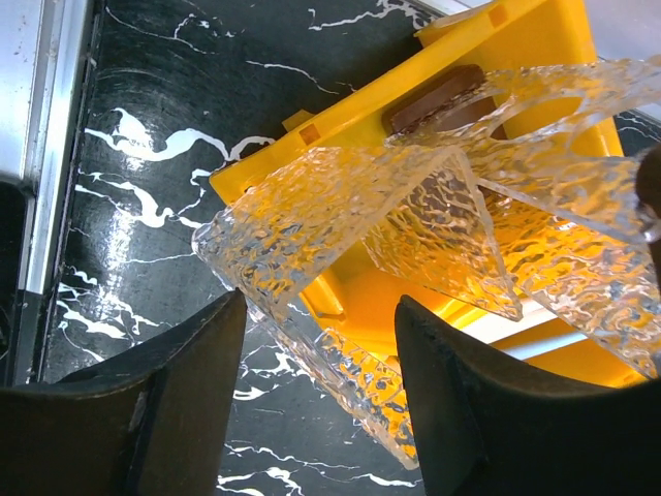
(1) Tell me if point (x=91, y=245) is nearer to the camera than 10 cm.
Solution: no
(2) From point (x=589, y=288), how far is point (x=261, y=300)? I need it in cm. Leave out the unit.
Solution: 11.8
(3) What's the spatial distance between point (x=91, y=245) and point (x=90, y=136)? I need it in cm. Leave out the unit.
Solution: 6.5
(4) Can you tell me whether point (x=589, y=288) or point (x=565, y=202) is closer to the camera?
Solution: point (x=565, y=202)
